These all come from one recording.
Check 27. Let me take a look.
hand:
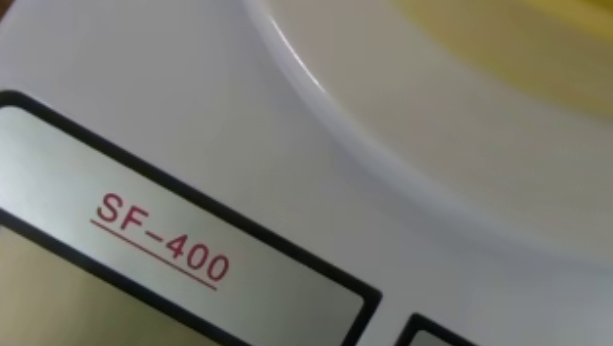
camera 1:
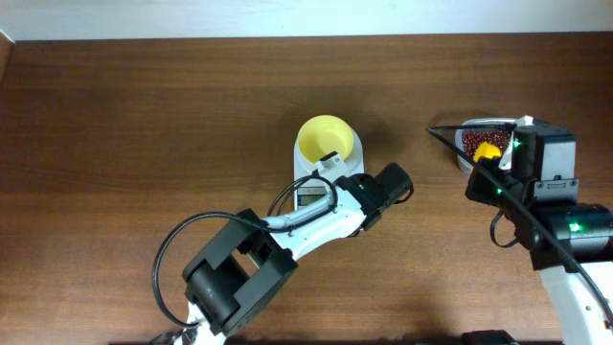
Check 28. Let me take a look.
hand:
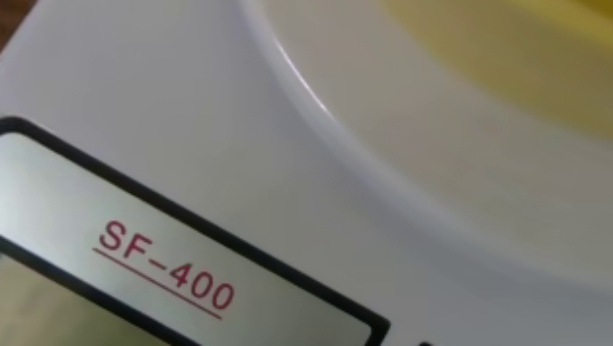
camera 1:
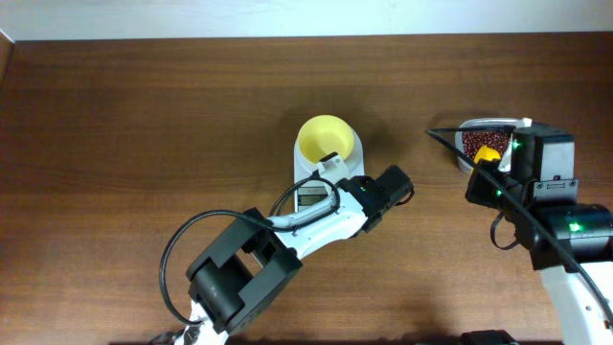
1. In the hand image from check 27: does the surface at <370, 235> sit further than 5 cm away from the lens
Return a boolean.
true
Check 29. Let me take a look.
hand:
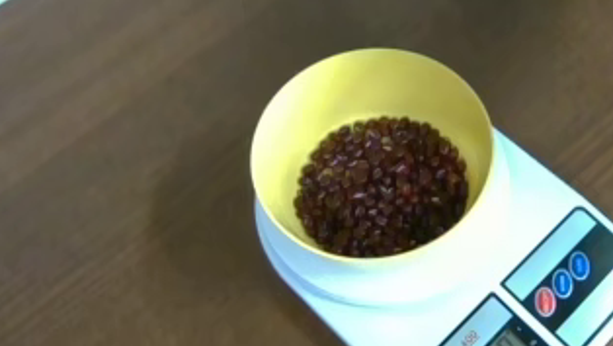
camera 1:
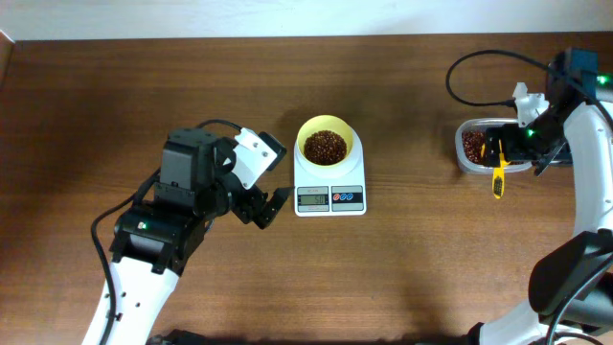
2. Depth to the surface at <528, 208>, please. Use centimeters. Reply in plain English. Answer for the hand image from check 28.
The camera is separated from the surface at <528, 208> by 8.2 cm.
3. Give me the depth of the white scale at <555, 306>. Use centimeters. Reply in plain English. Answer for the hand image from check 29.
The range from the camera to the white scale at <555, 306> is 31.8 cm.
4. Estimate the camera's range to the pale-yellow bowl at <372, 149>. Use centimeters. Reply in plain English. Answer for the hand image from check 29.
Looking through the camera, the pale-yellow bowl at <372, 149> is about 35.6 cm away.
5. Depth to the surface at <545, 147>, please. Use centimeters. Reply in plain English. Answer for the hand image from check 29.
The surface at <545, 147> sits 38.8 cm from the camera.
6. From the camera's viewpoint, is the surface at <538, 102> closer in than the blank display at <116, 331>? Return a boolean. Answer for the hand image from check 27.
true
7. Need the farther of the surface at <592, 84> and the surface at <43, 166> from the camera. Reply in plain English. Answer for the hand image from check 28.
Seen from the camera, of the surface at <592, 84> and the surface at <43, 166> the further one is the surface at <43, 166>.
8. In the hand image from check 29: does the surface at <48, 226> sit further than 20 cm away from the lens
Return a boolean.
true
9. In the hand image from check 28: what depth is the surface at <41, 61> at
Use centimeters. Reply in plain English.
The estimated depth of the surface at <41, 61> from the camera is 10.9 cm.
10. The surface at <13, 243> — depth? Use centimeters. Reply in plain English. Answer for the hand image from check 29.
The surface at <13, 243> lies at roughly 42.8 cm from the camera.
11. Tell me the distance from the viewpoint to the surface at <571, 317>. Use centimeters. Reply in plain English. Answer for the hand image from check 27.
Looking through the camera, the surface at <571, 317> is about 9.3 cm away.
